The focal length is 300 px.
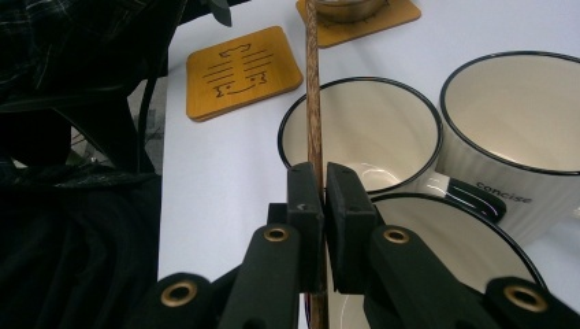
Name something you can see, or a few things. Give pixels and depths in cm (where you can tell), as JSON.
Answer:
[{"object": "wooden coaster", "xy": [242, 71], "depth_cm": 37.2}, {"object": "wooden chopstick", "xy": [312, 89]}, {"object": "white table", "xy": [220, 199], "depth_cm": 27.6}, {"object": "cream mug", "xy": [363, 130], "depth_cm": 21.5}]

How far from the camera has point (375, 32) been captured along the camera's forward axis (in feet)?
1.23

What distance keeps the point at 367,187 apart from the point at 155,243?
0.26 meters

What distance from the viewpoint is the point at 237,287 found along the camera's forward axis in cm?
5.4

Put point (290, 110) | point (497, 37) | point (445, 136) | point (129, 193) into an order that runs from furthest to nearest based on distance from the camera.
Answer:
1. point (129, 193)
2. point (497, 37)
3. point (290, 110)
4. point (445, 136)

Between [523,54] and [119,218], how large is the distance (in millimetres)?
404

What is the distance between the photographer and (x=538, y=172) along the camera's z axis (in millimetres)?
128

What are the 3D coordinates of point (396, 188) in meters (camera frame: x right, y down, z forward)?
(0.049, 0.011, 0.137)

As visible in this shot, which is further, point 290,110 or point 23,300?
point 23,300

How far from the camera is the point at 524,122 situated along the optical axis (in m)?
0.19

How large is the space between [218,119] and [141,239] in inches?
6.47

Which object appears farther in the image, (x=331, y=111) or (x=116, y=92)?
(x=116, y=92)

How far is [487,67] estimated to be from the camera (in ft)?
0.58

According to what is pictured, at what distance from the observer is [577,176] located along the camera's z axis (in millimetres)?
123

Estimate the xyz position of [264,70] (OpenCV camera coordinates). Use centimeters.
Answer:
(-3.1, -11.5, 36.5)

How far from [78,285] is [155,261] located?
0.233ft

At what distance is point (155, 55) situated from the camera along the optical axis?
1.356 feet

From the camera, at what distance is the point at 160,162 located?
129.3 cm
